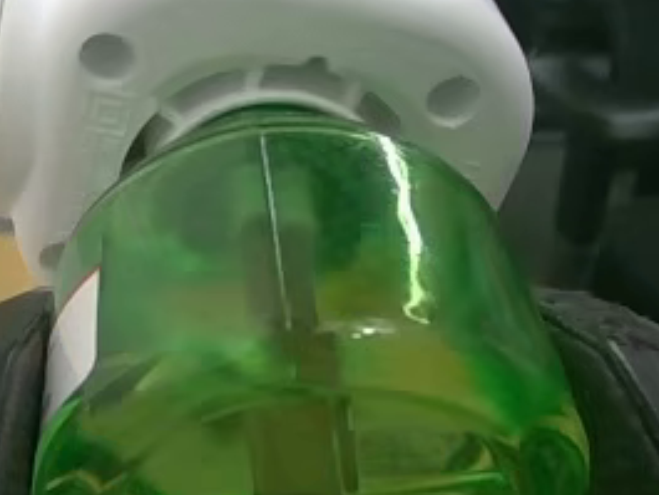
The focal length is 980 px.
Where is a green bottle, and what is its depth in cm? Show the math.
Pixel: (314, 448)
Opposite edges: (51, 357), (577, 420)
Apparent size = sqrt((577 - 51)^2 + (420 - 357)^2) = 530 px
Actual size: about 3.9 cm
Depth = focal length * actual size / apparent size = 980 * 3.9 / 530 = 7.2 cm
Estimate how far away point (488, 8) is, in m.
0.10
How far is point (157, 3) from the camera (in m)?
0.09
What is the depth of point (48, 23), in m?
0.10
